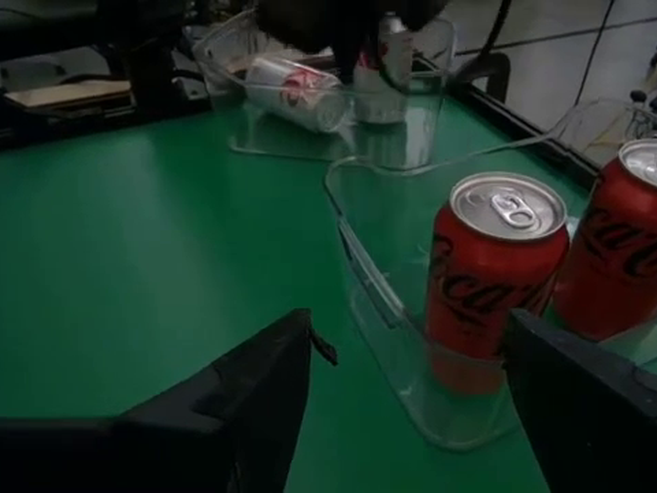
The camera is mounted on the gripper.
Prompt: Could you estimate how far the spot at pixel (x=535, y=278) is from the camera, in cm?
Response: About 19.7 cm from the camera.

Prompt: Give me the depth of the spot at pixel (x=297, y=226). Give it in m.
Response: I'd estimate 0.412 m.

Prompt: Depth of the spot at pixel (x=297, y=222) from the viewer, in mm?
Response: The camera is 416 mm from the spot at pixel (x=297, y=222).

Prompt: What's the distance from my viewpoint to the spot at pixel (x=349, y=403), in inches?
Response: 11.0 in.

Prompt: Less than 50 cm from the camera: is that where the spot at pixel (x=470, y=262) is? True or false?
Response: True.

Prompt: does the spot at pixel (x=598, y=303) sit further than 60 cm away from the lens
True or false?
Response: False.

